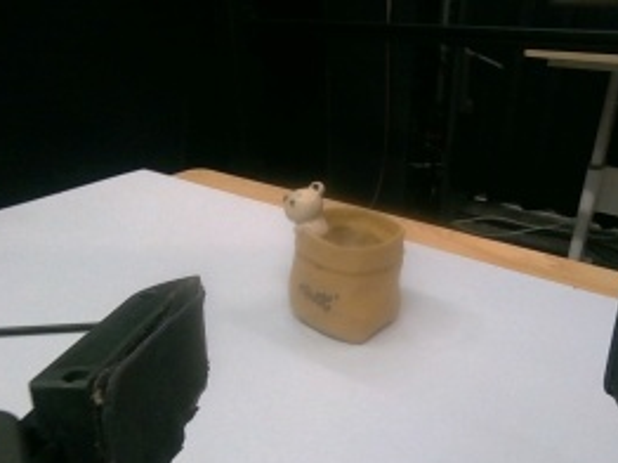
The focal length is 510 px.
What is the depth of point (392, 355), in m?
0.357
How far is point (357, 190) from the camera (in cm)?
174.8
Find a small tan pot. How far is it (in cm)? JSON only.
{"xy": [347, 261], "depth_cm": 33.6}
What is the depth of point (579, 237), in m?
1.680
